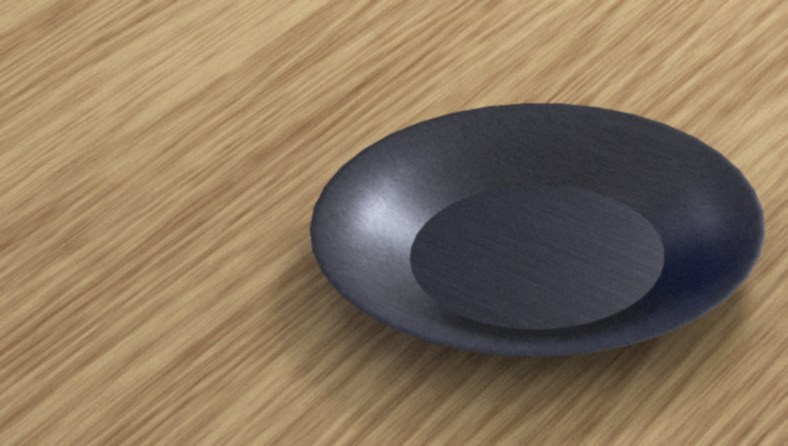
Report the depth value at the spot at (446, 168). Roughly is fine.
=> ~101 centimeters
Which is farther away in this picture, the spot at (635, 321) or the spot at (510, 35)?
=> The spot at (510, 35)
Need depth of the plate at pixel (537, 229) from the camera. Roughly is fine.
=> ~99 centimeters
